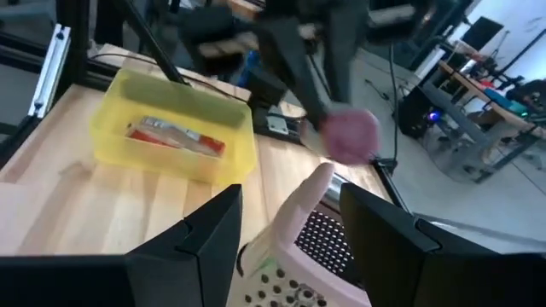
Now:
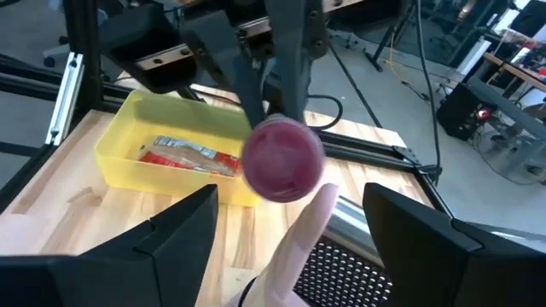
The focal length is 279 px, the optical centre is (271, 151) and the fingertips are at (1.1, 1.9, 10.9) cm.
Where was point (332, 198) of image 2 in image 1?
[328, 175]
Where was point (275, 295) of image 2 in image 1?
[281, 245]
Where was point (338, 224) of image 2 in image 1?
[328, 195]
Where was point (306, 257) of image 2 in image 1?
[307, 217]
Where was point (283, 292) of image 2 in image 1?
[289, 242]
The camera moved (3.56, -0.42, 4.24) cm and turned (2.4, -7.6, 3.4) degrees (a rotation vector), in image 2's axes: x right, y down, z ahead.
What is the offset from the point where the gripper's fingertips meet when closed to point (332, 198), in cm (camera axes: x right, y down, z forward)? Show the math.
Same point in image 1: (328, 175)
Lens distortion: small
With the camera's turn undone = (328, 175) rotated by (-2.4, 7.6, -3.4) degrees = (370, 183)
Disparity in x = 370 − 332 = 38 px
Pixels from centre = 370 − 271 = 99 px
Depth = (focal length × move right − pixels from centre × move ahead) / disparity = (279 × 3.56 − 99 × 4.24) / 38 = (993.24 − 419.76) / 38 = 573.48 / 38 = 15.1 cm
Right of the camera = (x − centre x) × depth / focal length = (332 − 271) × 15.1 / 279 = 3.3 cm
Down from the camera = (y − centre y) × depth / focal length = (198 − 151) × 15.1 / 279 = 2.5 cm
Offset = (right, down, depth) − fingertips = (3.3, 2.5, 15.1) − (1.1, 1.9, 10.9) = (2.2, 0.6, 4.2) cm
If I closed now, would that point be between the fingertips? no
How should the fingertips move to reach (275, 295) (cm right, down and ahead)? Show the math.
Same point in image 1: (281, 245)
Lens distortion: small
With the camera's turn undone = (281, 245) rotated by (-2.4, 7.6, -3.4) degrees = (325, 258)
Disparity in x = 325 − 275 = 50 px
Pixels from centre = 325 − 271 = 54 px
Depth = (focal length × move right − pixels from centre × move ahead) / disparity = (279 × 3.56 − 54 × 4.24) / 50 = (993.24 − 228.96) / 50 = 764.28 / 50 = 15.3 cm
Right of the camera = (x − centre x) × depth / focal length = (275 − 271) × 15.3 / 279 = 0.2 cm
Down from the camera = (y − centre y) × depth / focal length = (295 − 151) × 15.3 / 279 = 7.9 cm
Offset = (right, down, depth) − fingertips = (0.2, 7.9, 15.3) − (1.1, 1.9, 10.9) = (-0.9, 6.0, 4.4) cm
If I closed now, would that point be between the fingertips? no
